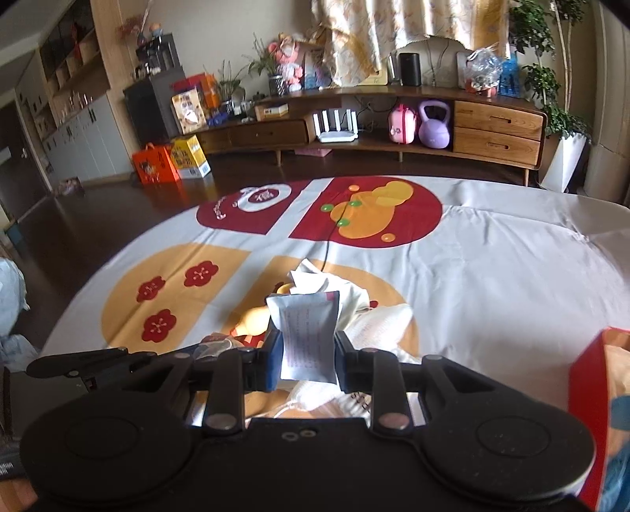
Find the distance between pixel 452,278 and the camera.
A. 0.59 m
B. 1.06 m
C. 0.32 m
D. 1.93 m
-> C.
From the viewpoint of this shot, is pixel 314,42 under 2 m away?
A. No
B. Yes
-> B.
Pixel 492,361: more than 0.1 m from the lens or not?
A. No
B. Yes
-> B.
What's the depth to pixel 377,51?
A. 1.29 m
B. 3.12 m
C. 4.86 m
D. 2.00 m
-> A.
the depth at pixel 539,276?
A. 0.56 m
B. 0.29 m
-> B.
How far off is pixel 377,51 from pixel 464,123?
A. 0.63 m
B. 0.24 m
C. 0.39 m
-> A.
